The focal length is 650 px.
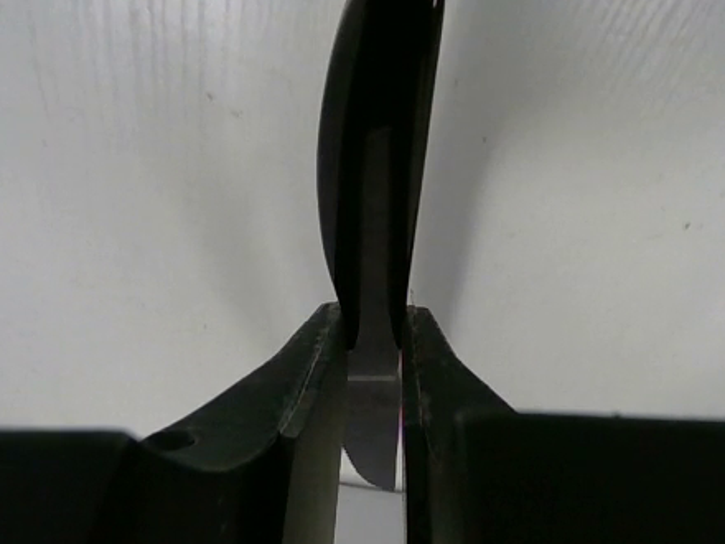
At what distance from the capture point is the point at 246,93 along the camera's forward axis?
0.17m

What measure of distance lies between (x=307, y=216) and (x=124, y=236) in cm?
6.4

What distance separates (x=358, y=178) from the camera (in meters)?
0.10

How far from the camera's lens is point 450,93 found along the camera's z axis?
0.16 m

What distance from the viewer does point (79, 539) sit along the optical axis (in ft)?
0.11

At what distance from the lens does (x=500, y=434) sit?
1.35 inches

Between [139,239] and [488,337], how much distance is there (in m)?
0.13

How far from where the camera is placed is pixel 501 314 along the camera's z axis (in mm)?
233

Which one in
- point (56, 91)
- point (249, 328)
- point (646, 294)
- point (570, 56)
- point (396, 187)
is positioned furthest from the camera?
point (249, 328)

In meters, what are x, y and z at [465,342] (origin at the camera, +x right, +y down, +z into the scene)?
(0.040, 0.027, 0.248)

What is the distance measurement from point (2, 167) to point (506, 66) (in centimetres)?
15.2

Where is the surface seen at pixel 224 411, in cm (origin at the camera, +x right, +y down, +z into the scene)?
(-1.8, 1.8, 8.7)

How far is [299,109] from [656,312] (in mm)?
145

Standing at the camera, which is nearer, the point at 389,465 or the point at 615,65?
the point at 615,65

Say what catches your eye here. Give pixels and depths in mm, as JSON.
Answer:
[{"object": "black knife", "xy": [378, 121], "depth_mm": 93}]

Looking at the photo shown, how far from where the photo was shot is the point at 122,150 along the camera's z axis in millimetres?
189

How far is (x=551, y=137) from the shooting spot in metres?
0.17

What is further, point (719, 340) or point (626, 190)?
point (719, 340)
